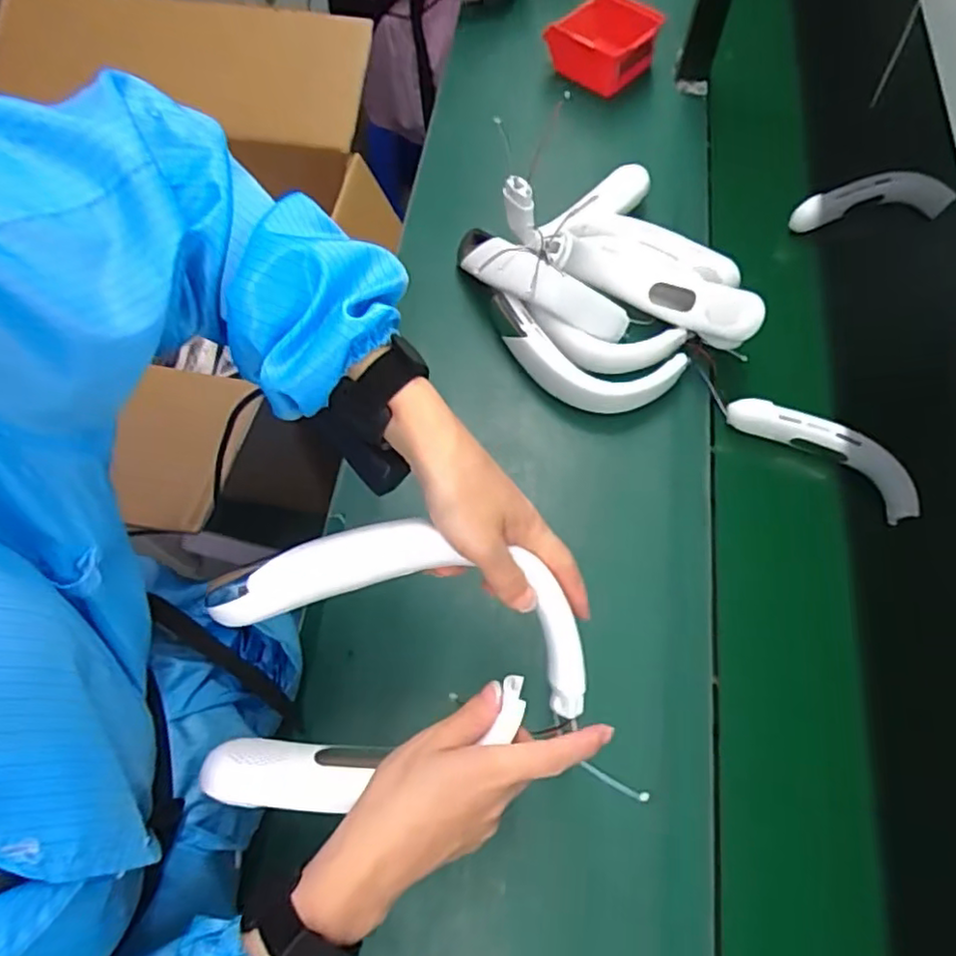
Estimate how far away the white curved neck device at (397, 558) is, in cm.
38.6
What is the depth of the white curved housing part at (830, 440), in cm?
67.0
